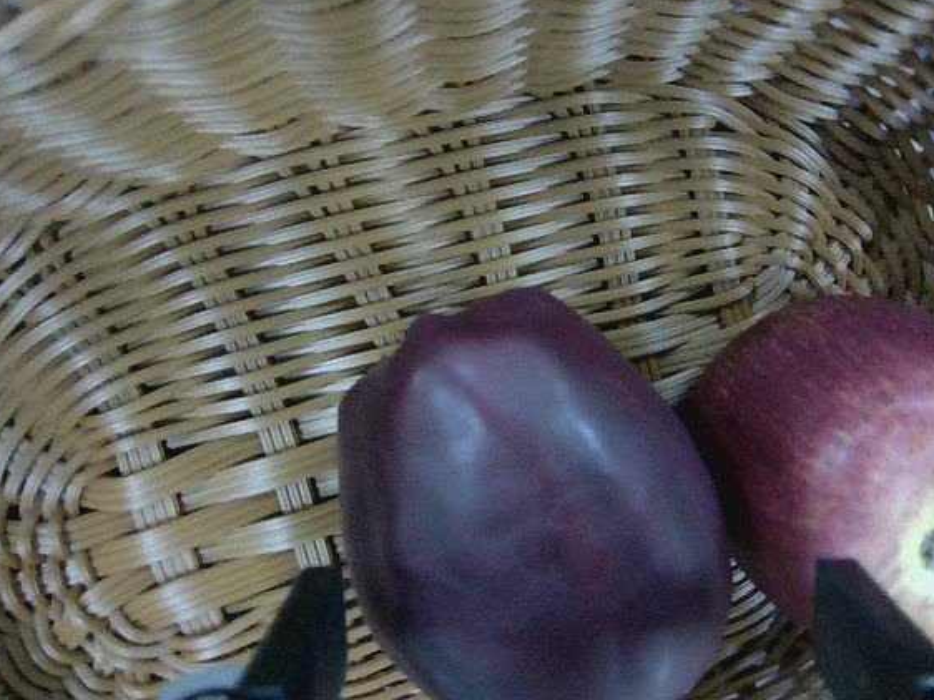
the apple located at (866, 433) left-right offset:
right by 5.7 cm
